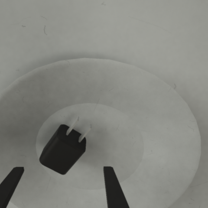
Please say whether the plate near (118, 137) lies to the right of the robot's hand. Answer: Yes.
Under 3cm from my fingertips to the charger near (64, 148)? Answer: Yes.
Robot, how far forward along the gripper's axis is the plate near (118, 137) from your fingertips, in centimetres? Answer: 3.7
